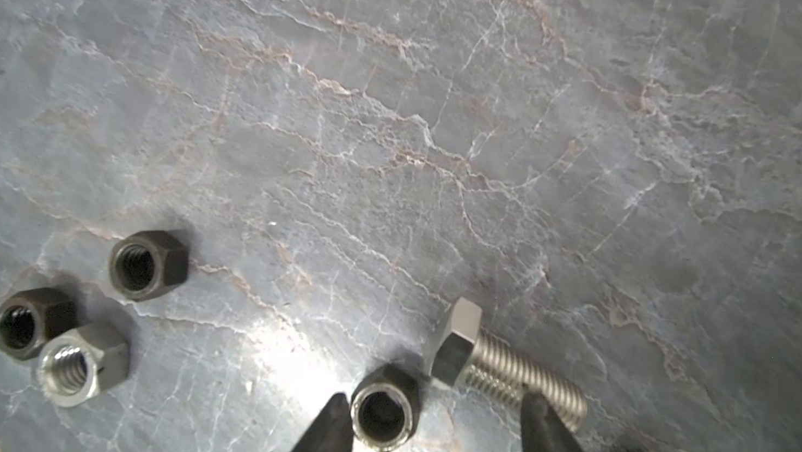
1. Consider two statements: the dark nut seen at column 384, row 414 is to the right of the silver hex bolt seen at column 510, row 372, and the dark nut seen at column 384, row 414 is to the left of the silver hex bolt seen at column 510, row 372. Which statement fails, the first claim or the second claim?
the first claim
2. Suppose the camera faces due south. Is the silver hex bolt seen at column 510, row 372 on the west or east side of the dark nut seen at column 384, row 414?
west
3. Seen from the camera, to align the gripper with the silver nut seen at column 79, row 366, should I move the silver nut seen at column 79, row 366 right or left?
right
4. Which side of centre, right or left, is the only one the silver nut seen at column 79, row 366 is absent from?
right
